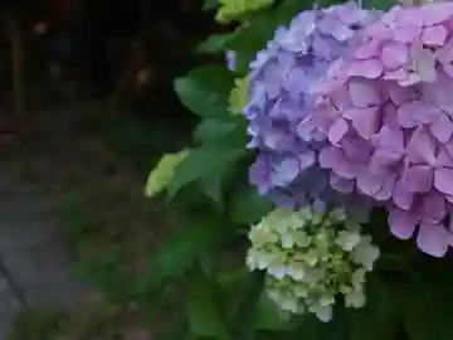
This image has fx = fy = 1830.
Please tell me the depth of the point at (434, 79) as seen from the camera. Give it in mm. Roughly 1343 mm from the viewpoint.
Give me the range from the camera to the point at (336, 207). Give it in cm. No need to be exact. That's 146 cm.
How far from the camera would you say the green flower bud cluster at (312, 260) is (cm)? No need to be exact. Roughly 148 cm.
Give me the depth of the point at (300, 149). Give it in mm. Maybe 1409 mm.
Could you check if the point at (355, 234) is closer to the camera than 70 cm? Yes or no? No
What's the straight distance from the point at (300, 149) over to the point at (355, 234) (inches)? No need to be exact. It's about 4 in.
